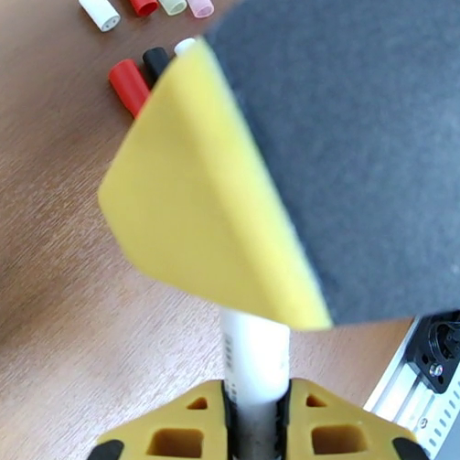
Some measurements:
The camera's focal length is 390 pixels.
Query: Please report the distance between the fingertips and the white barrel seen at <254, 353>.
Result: approximately 2.6 cm
